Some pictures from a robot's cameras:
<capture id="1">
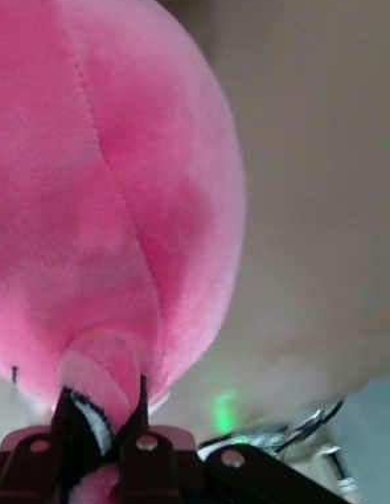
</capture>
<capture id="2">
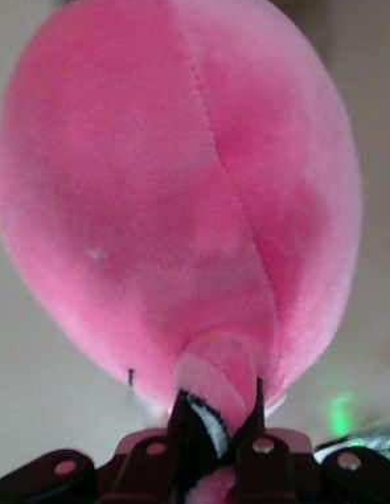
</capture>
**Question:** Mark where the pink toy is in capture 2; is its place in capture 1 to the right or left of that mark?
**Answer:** Left.

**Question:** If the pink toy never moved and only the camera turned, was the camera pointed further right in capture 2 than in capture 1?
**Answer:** No.

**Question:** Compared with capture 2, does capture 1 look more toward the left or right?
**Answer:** Right.

